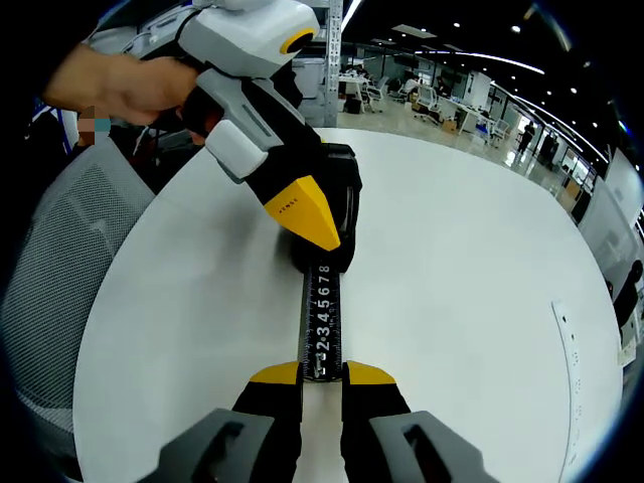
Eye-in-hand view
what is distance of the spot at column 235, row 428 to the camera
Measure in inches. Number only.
2
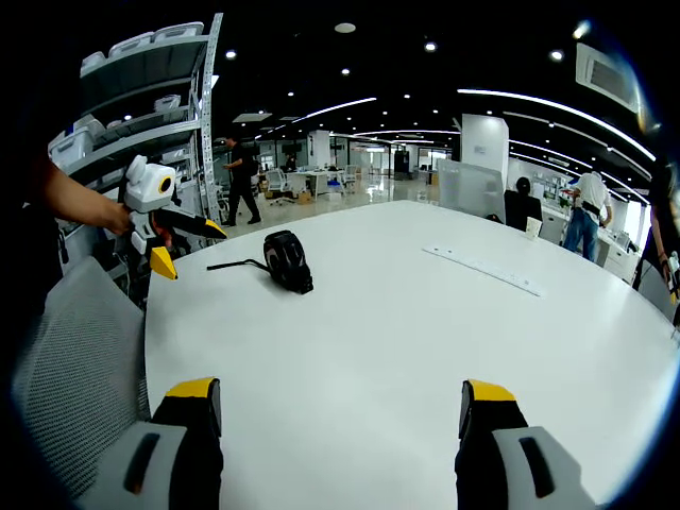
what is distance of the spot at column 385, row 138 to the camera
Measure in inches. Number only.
196
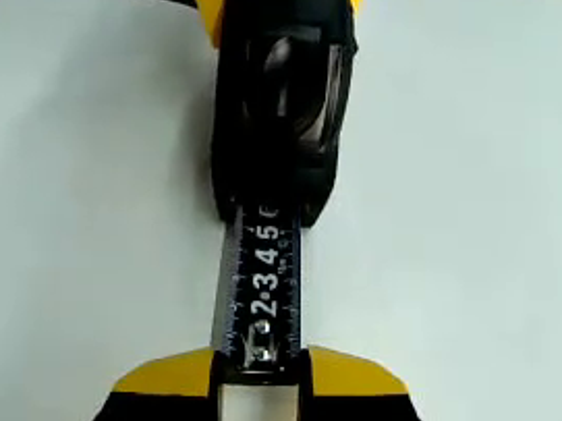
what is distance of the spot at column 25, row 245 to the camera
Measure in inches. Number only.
6
